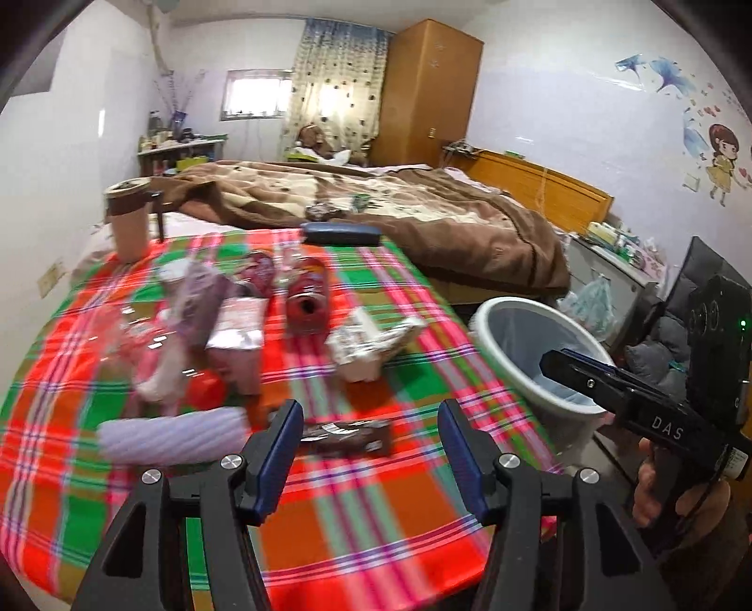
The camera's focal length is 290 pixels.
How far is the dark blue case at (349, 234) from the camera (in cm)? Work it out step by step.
True size ≈ 14.1 cm
Edges: (301, 233), (381, 235)
Apparent size = sqrt((381 - 301)^2 + (235 - 233)^2) = 80 px
Depth = focal length * true size / apparent size = 290 * 14.1 / 80 = 51.1 cm
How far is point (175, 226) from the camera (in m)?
0.615
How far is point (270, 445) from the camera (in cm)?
8.3
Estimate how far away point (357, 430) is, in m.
0.196
